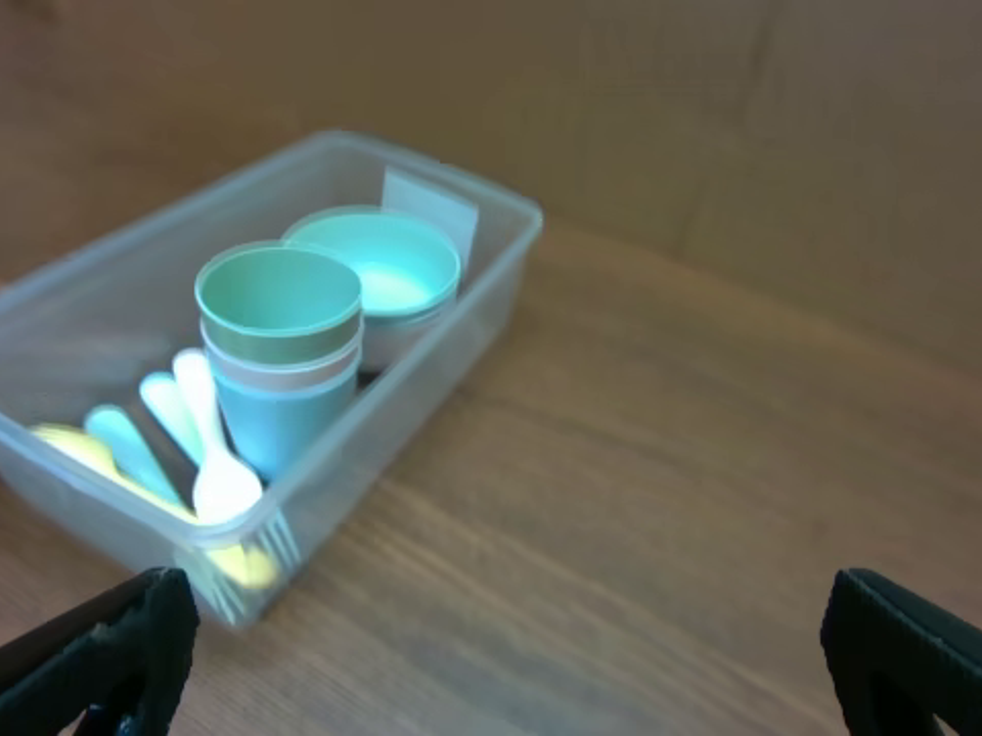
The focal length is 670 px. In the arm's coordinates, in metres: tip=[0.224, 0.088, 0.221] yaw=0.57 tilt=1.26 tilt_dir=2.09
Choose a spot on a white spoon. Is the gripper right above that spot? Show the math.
White spoon: at (226, 493)
Spot straight below the gripper: below the picture
Error right in the picture ≈ -0.109 m
Error up in the picture ≈ 0.160 m
Picture right, in the arm's axes = (cos(yaw), sin(yaw)) = (cos(0.57), sin(0.57)) = (0.842, 0.540)
Picture up, in the arm's axes = (-sin(yaw), cos(yaw)) = (-0.540, 0.842)
Move = error right × picture right + error up × picture up = -0.109 × (0.842, 0.540) + 0.160 × (-0.540, 0.842) = (-0.178, 0.076) m
Target = tip + move = (0.224, 0.088) + (-0.178, 0.076) = (0.046, 0.164) m
Distance to move = √((-0.178)² + 0.076²) = 0.194 m
Lined up (within 0.02 m)? 0.194 ≥ 0.02, so no
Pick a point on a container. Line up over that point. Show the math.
Container: at (39, 354)
Spot straight below the gripper: below the picture
Error right in the picture ≈ -0.213 m
Error up in the picture ≈ 0.207 m
Picture right, in the arm's axes = (cos(yaw), sin(yaw)) = (cos(0.57), sin(0.57)) = (0.842, 0.540)
Picture up, in the arm's axes = (-sin(yaw), cos(yaw)) = (-0.540, 0.842)
Move = error right × picture right + error up × picture up = -0.213 × (0.842, 0.540) + 0.207 × (-0.540, 0.842) = (-0.291, 0.059) m
Target = tip + move = (0.224, 0.088) + (-0.291, 0.059) = (-0.067, 0.147) m
Distance to move = √((-0.291)² + 0.059²) = 0.297 m
Already lined up (within 0.02 m)? 0.297 ≥ 0.02, so no
